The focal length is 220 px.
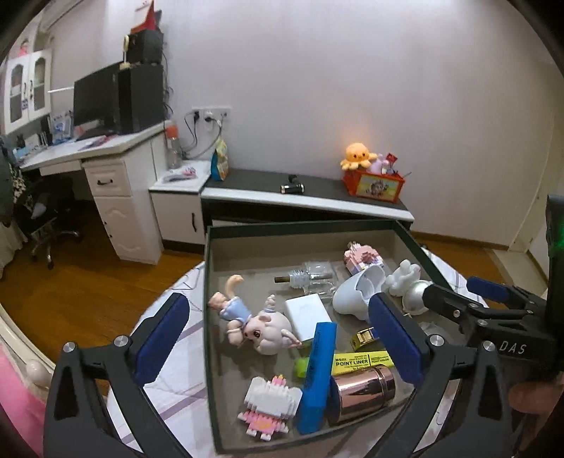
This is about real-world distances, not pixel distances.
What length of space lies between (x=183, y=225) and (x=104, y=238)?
764 millimetres

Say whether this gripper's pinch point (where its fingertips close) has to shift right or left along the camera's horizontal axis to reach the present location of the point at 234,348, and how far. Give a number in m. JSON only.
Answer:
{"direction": "left", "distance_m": 0.042}

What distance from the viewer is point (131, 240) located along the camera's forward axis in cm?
102.0

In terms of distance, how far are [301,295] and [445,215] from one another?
1.856 metres

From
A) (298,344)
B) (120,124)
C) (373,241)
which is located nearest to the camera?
(298,344)

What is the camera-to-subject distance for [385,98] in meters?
0.995

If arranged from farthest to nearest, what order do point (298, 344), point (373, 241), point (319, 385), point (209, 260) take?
1. point (373, 241)
2. point (209, 260)
3. point (298, 344)
4. point (319, 385)

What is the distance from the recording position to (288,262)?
288 millimetres

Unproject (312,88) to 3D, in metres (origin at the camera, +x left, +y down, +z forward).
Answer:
(-0.196, -0.795, 1.012)

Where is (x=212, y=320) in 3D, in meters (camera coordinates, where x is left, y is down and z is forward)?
(0.063, 0.087, 0.193)

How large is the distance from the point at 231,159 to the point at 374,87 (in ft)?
3.250

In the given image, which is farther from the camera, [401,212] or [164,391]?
[401,212]

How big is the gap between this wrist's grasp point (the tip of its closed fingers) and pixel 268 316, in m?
0.053

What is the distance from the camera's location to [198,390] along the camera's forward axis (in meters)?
0.150

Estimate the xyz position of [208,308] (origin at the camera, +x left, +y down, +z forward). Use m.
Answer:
(0.062, 0.070, 0.182)

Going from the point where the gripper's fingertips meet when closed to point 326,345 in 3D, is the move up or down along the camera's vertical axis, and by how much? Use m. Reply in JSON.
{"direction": "down", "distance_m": 0.057}

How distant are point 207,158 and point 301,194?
0.645 meters

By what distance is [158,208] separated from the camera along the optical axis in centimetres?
106.0

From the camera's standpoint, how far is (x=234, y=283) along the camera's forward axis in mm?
187

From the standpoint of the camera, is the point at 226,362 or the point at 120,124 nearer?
the point at 226,362

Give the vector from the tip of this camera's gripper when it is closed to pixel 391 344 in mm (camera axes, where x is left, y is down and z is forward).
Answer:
(-51, 15, -53)

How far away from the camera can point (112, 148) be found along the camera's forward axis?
689 millimetres

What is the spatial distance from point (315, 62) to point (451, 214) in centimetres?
160.0

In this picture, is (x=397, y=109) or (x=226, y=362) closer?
(x=226, y=362)

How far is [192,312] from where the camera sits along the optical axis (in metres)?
0.218

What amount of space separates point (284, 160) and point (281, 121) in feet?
0.821

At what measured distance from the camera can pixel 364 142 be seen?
118.3cm
